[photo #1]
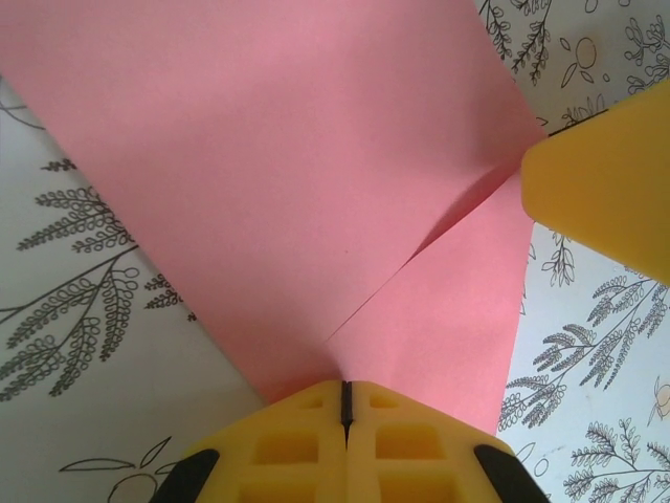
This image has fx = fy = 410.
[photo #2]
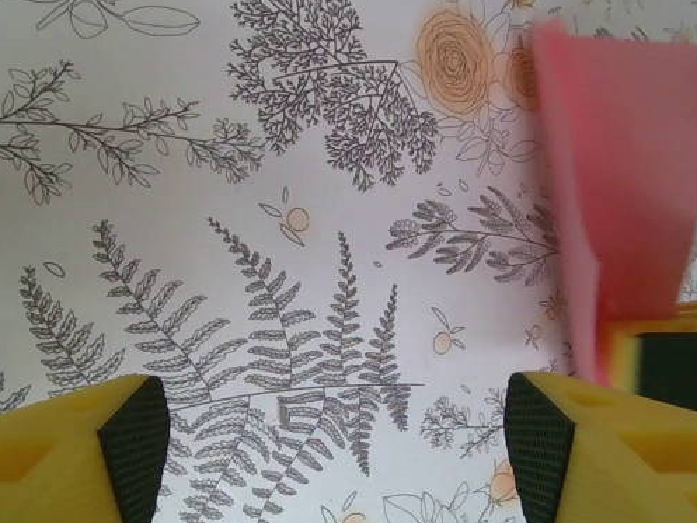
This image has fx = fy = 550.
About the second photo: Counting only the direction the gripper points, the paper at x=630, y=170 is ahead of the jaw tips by 14 cm.
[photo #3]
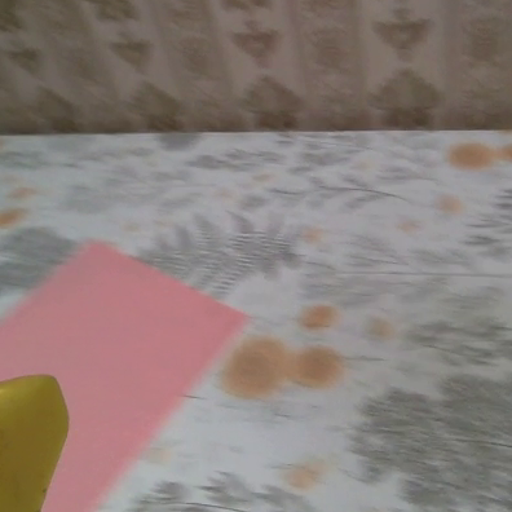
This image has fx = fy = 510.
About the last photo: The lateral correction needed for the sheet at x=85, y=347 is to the left.
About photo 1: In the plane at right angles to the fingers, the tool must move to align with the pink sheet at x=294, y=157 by 1 cm left and 5 cm up.
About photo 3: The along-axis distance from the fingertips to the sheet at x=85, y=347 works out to 23 cm.
